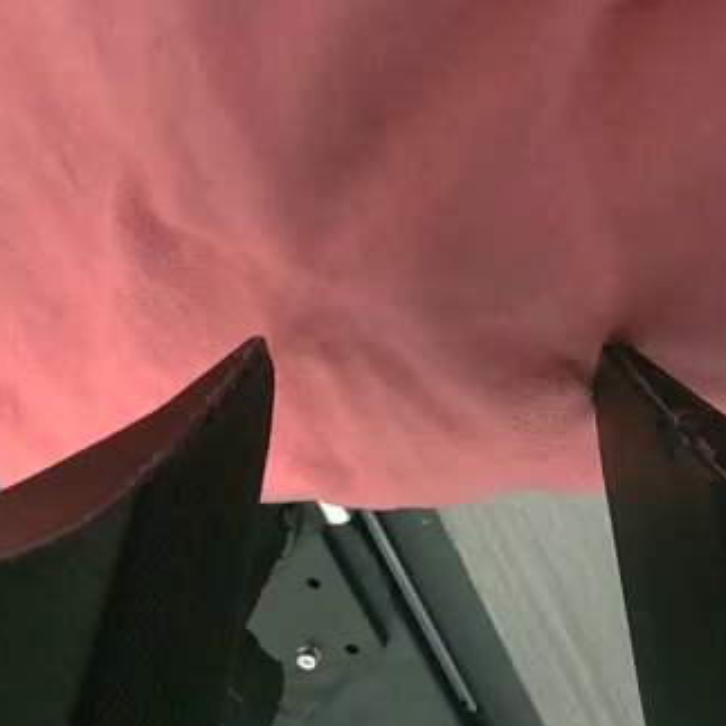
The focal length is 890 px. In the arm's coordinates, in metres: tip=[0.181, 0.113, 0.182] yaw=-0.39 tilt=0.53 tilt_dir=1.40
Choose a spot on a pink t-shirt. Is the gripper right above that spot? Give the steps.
Pink t-shirt: pixel (414, 7)
Where the gripper would land: (449, 335)
Offset right in the picture ≈ -0.003 m
Offset up in the picture ≈ 0.058 m
Picture right, in the arm's axes = (cos(yaw), sin(yaw)) = (cos(-0.39), sin(-0.39)) = (0.925, -0.380)
Picture up, in the arm's axes = (-sin(yaw), cos(yaw)) = (0.380, 0.925)
Move = offset right × picture right + offset up × picture up = -0.003 × (0.925, -0.380) + 0.058 × (0.380, 0.925) = (0.019, 0.055) m
Goal = tip + move = (0.181, 0.113) + (0.019, 0.055) = (0.200, 0.168) m
Distance to move = √(0.019² + 0.055²) = 0.058 m
Lined up (within 0.02 m)? 0.058 ≥ 0.02, so no
